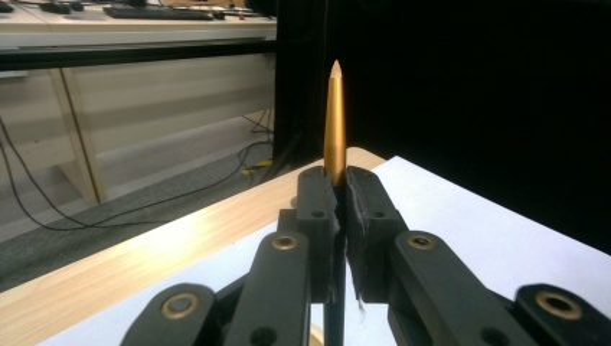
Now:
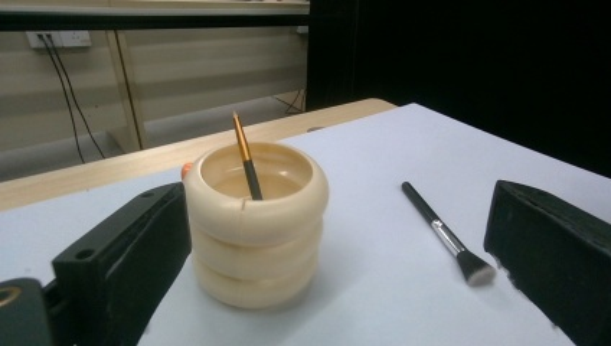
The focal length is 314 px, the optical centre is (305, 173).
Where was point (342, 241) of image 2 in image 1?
out of view
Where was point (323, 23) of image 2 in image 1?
[291, 48]
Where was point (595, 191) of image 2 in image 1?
[590, 268]
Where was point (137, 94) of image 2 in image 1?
[86, 125]
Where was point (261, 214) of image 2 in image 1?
out of view
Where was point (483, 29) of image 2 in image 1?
[453, 65]
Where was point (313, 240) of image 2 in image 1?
out of view
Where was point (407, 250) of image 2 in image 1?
out of view
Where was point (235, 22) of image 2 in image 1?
[198, 51]
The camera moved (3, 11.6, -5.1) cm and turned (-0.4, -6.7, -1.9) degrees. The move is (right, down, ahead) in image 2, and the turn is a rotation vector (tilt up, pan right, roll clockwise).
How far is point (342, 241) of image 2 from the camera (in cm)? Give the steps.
Match in image 1: out of view, so can't triangulate
Depth by eye: about 30.6 cm
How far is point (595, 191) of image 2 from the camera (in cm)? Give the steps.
Match in image 1: (590, 268)
Lens distortion: small
With the camera's turn undone = (590, 268) rotated by (0.4, 6.7, 1.9) degrees = (661, 289)
Disparity in y = 289 - 191 = 98 px
Pixels from centre = 289 - 173 = 116 px
Depth = (focal length * move down - pixels from centre * move ahead) / disparity = (314 * 11.6 - 116 * (-5.1)) / 98 = (3642.4 - (-591.6)) / 98 = 4234 / 98 = 43.2 cm
